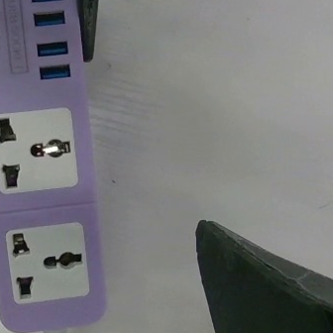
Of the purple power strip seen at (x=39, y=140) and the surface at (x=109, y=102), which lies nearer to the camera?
The purple power strip seen at (x=39, y=140).
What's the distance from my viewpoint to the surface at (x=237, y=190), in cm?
27 cm.
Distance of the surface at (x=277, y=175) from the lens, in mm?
277 mm.
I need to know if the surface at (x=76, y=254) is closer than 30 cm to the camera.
Yep.
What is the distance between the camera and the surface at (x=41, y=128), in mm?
172 mm.
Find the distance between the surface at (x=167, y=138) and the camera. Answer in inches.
10 in.
